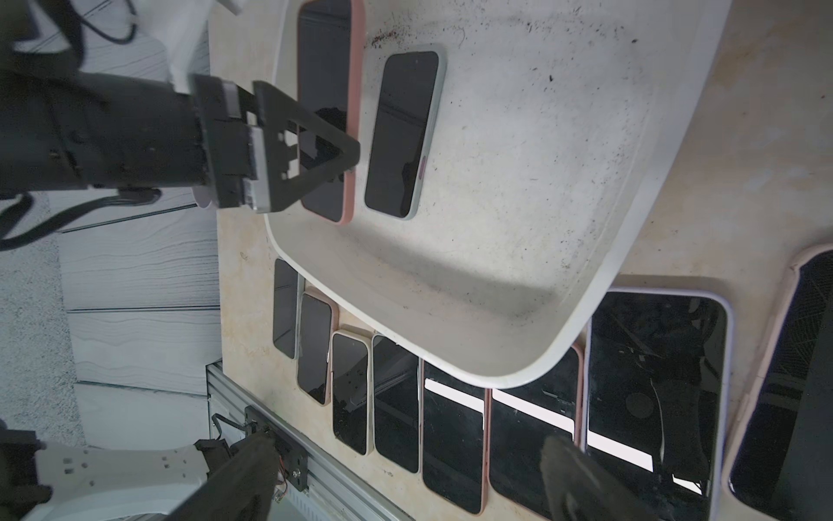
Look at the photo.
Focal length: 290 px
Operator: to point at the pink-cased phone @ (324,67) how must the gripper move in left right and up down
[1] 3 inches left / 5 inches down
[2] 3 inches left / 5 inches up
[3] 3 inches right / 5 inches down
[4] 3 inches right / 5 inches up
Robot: [2] 3 inches left / 5 inches up
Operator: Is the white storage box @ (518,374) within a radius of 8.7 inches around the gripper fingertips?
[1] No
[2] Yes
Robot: [2] Yes
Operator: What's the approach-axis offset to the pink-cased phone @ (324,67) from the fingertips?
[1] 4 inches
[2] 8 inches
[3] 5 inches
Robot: [2] 8 inches
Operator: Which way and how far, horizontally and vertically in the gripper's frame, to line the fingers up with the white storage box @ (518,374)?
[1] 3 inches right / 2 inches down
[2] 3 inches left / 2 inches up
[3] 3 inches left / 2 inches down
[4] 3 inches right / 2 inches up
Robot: [1] 3 inches right / 2 inches down
